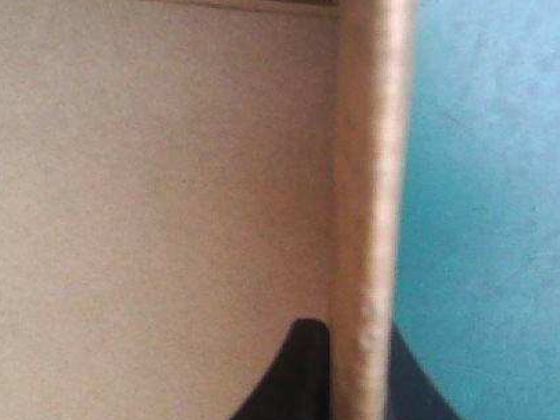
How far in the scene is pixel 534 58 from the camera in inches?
6.01

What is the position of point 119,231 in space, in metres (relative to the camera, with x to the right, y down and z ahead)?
(-0.040, 0.005, 0.171)

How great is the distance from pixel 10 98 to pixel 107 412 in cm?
8.7

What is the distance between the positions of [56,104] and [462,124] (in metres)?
0.098

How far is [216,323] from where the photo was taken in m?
0.175

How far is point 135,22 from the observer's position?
154 mm

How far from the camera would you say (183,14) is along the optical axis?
15.2 cm

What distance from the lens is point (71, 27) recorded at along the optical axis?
157 mm

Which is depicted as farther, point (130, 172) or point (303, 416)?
point (130, 172)

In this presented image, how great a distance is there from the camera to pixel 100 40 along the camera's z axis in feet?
0.515

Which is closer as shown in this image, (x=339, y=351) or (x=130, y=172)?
(x=339, y=351)

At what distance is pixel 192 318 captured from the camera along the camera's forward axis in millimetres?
175

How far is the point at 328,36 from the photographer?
150mm

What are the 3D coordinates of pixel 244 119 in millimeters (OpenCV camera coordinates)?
(-8, -22, 158)

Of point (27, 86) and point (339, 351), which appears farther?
point (27, 86)

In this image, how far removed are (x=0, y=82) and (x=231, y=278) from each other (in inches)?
2.84

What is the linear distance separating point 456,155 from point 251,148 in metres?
0.051

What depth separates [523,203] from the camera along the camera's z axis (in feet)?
0.531

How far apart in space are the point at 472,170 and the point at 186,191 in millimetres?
71

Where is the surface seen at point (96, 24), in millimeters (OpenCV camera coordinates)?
(-42, -43, 156)

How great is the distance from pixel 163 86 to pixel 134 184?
1.02 inches
